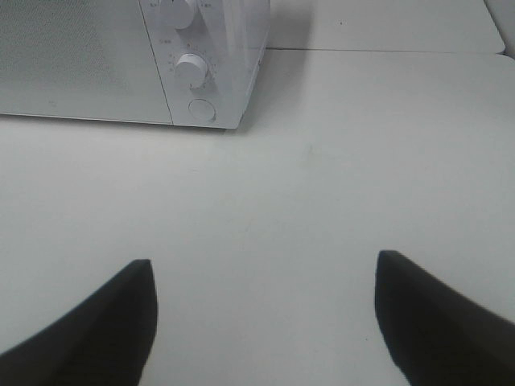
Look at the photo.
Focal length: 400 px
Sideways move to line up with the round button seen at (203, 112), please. About 2.5 inches to the left.
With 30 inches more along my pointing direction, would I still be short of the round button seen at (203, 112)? no
